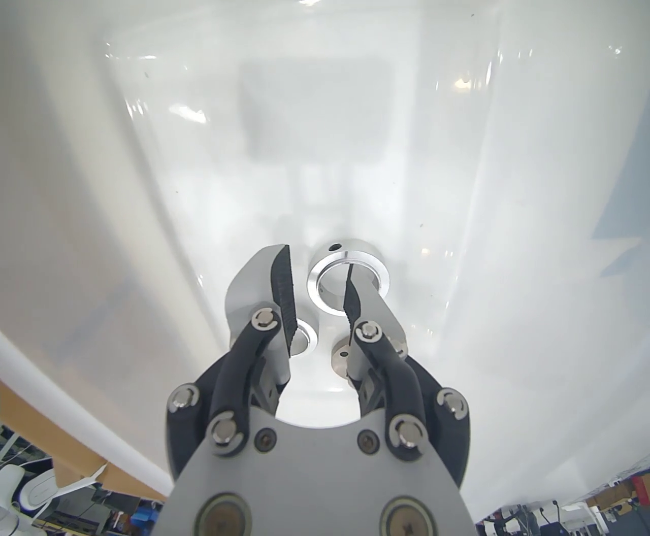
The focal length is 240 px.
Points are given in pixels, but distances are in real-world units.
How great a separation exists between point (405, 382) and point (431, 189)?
0.100 metres

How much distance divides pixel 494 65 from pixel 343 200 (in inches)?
3.42

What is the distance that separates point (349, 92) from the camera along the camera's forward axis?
105 mm

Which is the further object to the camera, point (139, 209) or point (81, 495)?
point (81, 495)

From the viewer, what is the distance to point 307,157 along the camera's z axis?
0.121 meters

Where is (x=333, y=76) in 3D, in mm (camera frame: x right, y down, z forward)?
(7, -84, 102)

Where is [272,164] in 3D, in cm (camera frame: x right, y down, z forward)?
(-2.3, -5.5, 12.3)

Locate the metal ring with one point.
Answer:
(326,264)

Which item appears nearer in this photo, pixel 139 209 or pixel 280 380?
pixel 280 380

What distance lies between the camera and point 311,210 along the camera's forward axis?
136 mm

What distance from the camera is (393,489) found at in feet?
0.165

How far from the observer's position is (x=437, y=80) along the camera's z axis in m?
0.100

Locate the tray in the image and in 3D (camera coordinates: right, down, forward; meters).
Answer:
[203,178], at (-0.061, -0.050, 0.128)

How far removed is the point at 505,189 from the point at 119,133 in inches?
7.89

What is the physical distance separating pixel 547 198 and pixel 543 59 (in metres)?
0.065

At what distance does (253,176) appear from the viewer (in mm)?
127

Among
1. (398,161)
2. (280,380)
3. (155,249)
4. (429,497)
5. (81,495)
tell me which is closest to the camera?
(429,497)

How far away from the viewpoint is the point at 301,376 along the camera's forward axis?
0.224 metres

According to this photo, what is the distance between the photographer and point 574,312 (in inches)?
6.50
